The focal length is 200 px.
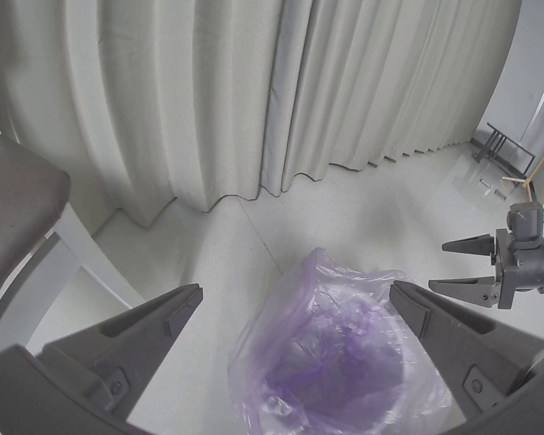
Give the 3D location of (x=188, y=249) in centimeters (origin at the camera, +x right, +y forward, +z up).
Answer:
(-25.2, 59.6, -9.8)

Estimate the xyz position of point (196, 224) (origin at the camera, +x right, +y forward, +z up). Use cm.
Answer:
(-25.0, 65.9, -2.7)

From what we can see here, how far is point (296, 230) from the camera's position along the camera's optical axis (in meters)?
0.693

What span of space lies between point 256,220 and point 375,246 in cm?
43.4

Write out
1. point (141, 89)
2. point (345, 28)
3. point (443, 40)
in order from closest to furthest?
point (141, 89) < point (345, 28) < point (443, 40)

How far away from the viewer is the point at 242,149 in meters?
0.598

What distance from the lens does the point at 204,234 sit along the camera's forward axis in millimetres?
640

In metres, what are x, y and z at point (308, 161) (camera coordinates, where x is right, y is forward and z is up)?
(0.150, 0.817, 0.234)

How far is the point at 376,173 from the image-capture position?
1.008 metres

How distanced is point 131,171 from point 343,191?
795mm

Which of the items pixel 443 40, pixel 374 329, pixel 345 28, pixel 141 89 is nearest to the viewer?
pixel 374 329

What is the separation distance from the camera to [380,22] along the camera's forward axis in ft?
1.494

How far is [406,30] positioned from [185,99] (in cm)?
82.9

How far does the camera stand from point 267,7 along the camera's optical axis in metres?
0.306

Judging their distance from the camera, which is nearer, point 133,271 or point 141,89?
point 141,89

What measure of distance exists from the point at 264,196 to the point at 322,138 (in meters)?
0.321

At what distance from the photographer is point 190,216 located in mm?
677

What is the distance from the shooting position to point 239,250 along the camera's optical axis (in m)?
0.617

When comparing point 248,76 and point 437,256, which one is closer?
point 248,76

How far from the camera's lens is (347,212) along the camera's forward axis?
0.777 meters

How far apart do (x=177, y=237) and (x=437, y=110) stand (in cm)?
163.7

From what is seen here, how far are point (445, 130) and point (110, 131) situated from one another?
2082 mm
